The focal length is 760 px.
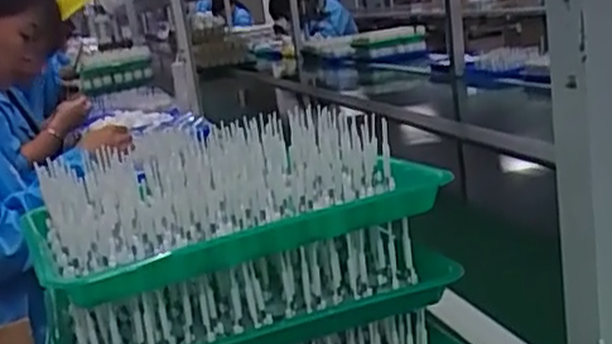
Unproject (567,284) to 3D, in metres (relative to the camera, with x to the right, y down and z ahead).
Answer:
(0.203, 0.087, 0.595)

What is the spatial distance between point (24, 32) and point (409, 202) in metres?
0.96

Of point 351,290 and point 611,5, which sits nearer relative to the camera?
point 611,5

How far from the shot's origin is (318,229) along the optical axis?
579 millimetres

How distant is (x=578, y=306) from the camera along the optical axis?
595mm

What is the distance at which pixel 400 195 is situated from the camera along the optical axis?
23.86 inches

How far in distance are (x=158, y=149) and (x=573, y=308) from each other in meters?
1.35

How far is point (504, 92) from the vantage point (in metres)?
2.34

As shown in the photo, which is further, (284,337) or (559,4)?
(284,337)

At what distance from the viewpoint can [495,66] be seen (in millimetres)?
2482

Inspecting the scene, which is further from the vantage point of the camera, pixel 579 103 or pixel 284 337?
pixel 284 337

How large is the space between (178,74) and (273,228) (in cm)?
208.3

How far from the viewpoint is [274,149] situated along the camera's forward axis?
74.6cm

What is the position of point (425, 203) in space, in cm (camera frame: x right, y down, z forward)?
(9.7, 2.6, 62.1)

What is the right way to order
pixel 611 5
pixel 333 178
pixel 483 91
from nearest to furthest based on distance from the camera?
pixel 611 5
pixel 333 178
pixel 483 91

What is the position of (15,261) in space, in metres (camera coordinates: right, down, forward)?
(-0.429, 0.132, 1.124)

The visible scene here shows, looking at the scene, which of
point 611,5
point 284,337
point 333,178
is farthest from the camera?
point 333,178

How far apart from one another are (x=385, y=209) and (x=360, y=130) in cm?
7.8

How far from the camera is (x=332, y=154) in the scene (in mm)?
710

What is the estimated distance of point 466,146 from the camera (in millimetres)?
1765

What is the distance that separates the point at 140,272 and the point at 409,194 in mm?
219

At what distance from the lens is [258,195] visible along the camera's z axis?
0.64m

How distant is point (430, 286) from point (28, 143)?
180.5 centimetres
